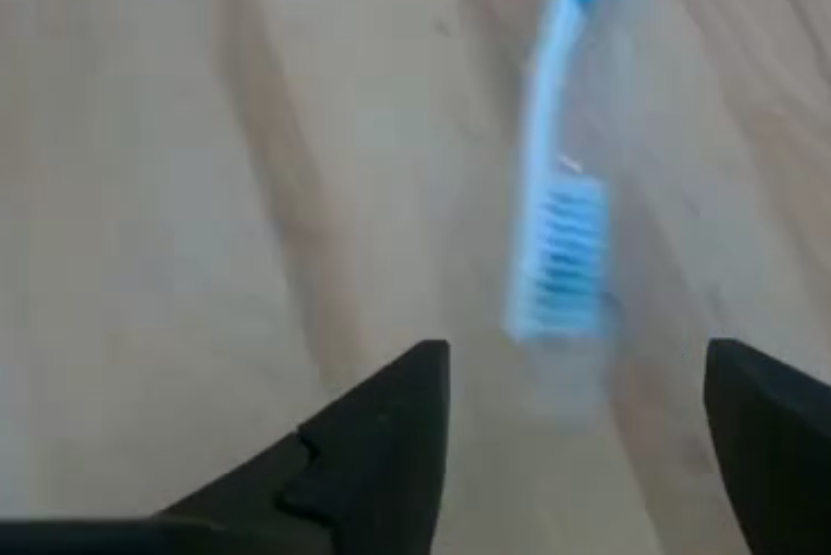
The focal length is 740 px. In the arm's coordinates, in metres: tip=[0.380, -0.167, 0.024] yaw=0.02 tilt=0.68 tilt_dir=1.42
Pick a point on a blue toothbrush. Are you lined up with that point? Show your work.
Blue toothbrush: pixel (558, 266)
Going straight down, the gripper lands at: (545, 383)
Gap right in the image ≈ 0.002 m
Gap up in the image ≈ 0.021 m
Image right, in the arm's axes = (cos(yaw), sin(yaw)) = (cos(0.02), sin(0.02)) = (1.000, 0.020)
Image up, in the arm's axes = (-sin(yaw), cos(yaw)) = (-0.020, 1.000)
Move = gap right · image right + gap up · image up = 0.002 · (1.000, 0.020) + 0.021 · (-0.020, 1.000) = (0.002, 0.021) m
Goal = tip + move = (0.380, -0.167) + (0.002, 0.021) = (0.382, -0.146) m
Distance to move = √(0.002² + 0.021²) = 0.021 m
Lined up (within 0.02 m)? 0.021 ≥ 0.02, so no
